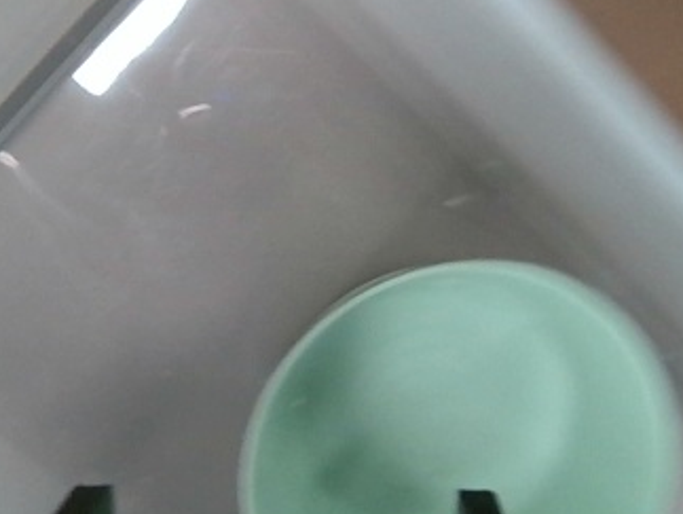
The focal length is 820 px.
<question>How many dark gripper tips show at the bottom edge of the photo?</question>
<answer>Two dark gripper tips show at the bottom edge.</answer>
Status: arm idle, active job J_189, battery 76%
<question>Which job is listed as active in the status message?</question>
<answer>Job J_189</answer>
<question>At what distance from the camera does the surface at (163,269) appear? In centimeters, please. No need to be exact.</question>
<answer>25 cm</answer>
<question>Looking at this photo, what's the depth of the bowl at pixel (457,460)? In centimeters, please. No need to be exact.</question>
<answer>28 cm</answer>
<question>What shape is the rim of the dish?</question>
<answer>Round</answer>
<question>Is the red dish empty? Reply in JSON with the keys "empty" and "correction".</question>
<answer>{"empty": true, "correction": "The dish is pale green, not red."}</answer>
